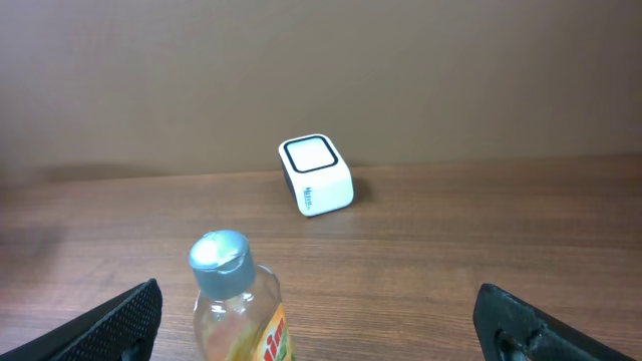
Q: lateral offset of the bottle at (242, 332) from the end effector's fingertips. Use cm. Maybe 4.1cm left.
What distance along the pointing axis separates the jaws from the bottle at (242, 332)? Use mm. 53mm along the approach axis.
